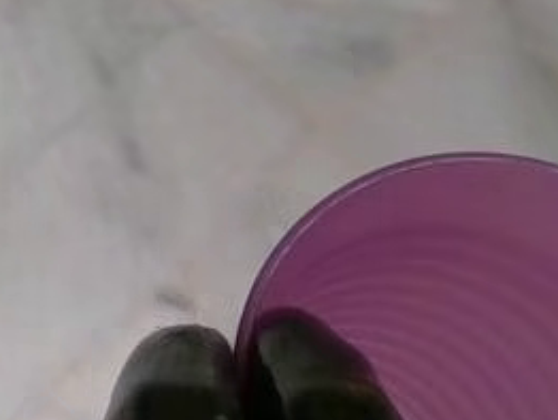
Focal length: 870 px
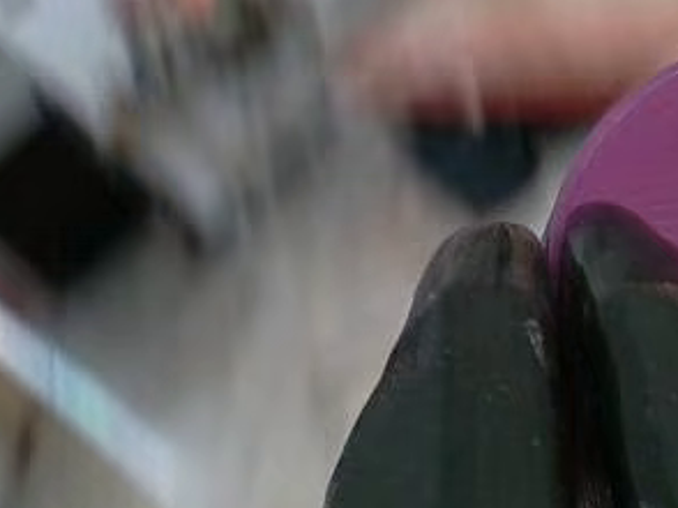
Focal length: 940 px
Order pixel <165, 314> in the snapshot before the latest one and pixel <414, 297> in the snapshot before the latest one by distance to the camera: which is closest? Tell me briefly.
Pixel <414, 297> in the snapshot before the latest one sits closer.

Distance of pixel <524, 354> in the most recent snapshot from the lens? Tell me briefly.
Looks like 6.8 centimeters.

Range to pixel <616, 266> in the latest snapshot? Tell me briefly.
Roughly 7.5 centimeters from the viewpoint.

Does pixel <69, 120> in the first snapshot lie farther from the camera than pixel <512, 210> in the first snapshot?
yes

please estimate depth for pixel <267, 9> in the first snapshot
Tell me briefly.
80.1 centimeters.

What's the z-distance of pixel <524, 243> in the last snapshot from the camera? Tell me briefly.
It's 8.7 centimeters away.

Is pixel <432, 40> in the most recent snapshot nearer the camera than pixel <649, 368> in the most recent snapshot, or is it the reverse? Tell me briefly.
Pixel <649, 368> in the most recent snapshot is nearer.

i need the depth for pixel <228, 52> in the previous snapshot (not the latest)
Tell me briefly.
Depth: 78.9 centimeters.

